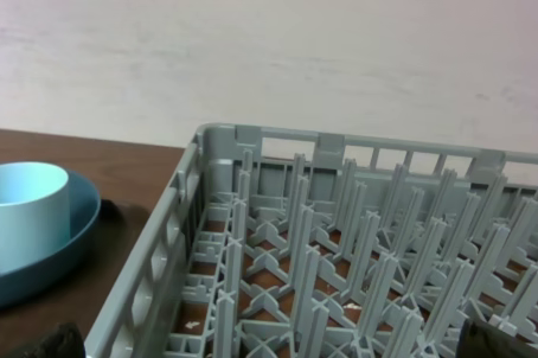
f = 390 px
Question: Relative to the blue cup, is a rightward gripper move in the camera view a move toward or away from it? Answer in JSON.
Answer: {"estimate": "away from"}

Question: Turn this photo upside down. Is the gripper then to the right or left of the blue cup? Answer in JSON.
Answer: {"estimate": "left"}

